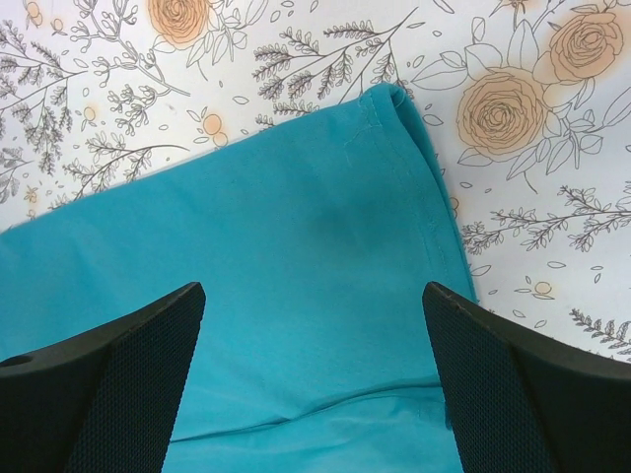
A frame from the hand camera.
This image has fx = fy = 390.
Question: In this picture, how far from the camera is the surface at x=208, y=305?
Answer: around 273 mm

Question: i need the depth for the surface at x=381, y=294
Answer: around 229 mm

Question: Estimate how far from the lens the surface at x=506, y=191 is.
Answer: around 193 mm

